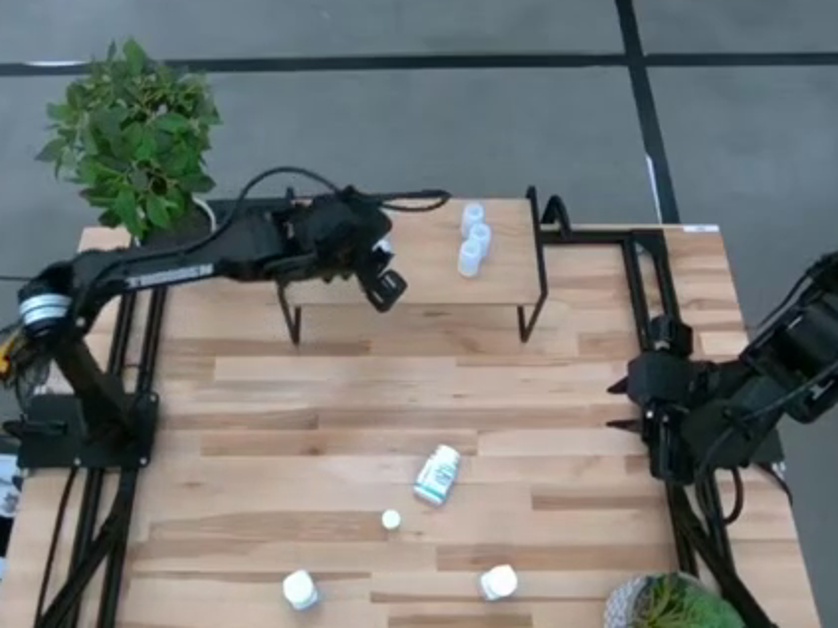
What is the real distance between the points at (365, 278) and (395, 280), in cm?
5.4
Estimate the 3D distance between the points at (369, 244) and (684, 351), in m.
0.40
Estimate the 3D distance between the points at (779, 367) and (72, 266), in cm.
70.6
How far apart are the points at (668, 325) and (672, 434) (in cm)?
11.8
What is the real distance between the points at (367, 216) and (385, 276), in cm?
11.7
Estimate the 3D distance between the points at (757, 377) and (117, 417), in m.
0.81
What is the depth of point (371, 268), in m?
0.87
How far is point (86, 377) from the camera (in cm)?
81.5
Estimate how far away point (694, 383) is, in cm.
63.3
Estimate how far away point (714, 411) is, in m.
0.54
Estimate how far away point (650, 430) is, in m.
0.68
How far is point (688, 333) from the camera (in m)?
0.70
